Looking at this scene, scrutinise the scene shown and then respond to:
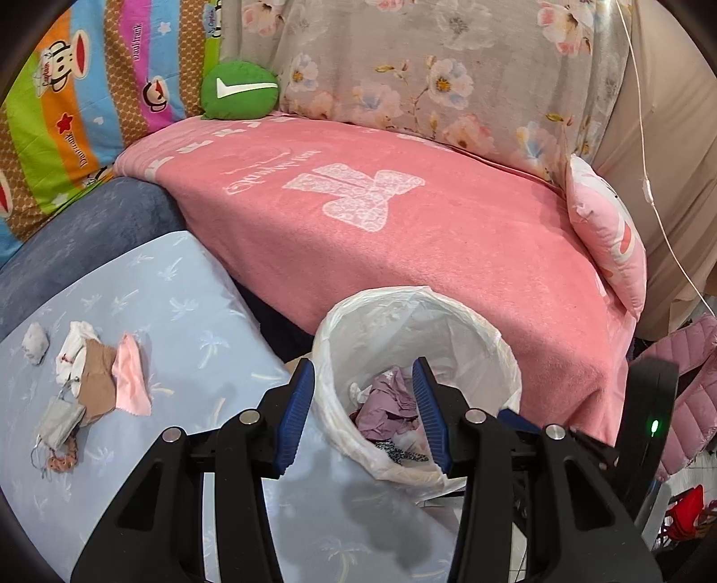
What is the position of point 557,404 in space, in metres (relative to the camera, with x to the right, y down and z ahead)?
(0.322, 0.185, 0.351)

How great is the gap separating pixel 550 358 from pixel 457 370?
145 mm

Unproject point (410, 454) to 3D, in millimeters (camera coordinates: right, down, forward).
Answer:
(70, 246, 367)

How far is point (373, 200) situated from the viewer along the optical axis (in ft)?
1.56

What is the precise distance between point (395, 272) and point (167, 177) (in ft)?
2.03

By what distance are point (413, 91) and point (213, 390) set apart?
0.96 m

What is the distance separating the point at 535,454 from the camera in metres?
0.06

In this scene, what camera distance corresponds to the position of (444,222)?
465 mm

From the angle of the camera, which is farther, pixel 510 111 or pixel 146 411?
pixel 510 111

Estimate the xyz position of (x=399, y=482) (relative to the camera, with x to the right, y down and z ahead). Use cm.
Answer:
(3.0, 16.5, 20.0)

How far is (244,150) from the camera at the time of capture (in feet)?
1.98

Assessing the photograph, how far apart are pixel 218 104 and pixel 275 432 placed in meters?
1.24

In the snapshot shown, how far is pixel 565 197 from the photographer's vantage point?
69.1 cm

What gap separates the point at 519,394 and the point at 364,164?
0.56 meters

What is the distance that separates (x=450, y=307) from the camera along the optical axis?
14.28 inches

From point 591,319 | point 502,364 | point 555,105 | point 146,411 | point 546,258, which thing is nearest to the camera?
point 146,411

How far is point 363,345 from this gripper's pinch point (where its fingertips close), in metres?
0.28

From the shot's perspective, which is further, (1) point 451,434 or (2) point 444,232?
(2) point 444,232

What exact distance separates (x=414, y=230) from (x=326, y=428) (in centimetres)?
32.2

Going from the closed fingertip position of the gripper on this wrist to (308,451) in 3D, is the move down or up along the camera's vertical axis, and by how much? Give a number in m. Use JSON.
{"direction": "down", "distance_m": 0.111}

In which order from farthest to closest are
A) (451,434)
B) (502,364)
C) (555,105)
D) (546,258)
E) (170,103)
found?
(170,103) → (555,105) → (546,258) → (502,364) → (451,434)

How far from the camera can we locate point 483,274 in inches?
14.96

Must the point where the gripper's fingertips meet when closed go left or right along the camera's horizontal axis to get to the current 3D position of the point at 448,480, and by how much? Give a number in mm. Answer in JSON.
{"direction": "right", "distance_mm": 76}

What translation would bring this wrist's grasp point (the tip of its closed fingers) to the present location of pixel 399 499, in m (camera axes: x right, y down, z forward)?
(0.032, 0.154, 0.070)

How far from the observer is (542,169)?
0.70 m

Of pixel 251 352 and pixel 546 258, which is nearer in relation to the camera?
pixel 251 352

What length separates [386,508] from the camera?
7.53 inches
